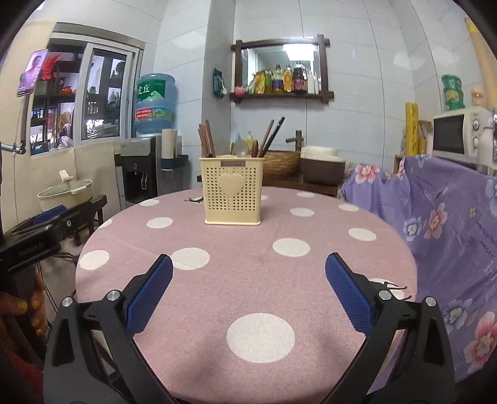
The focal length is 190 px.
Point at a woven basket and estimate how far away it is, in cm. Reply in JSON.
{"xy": [278, 163], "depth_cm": 99.3}
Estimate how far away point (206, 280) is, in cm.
25.5
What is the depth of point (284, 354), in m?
0.141
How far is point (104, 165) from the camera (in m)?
0.930
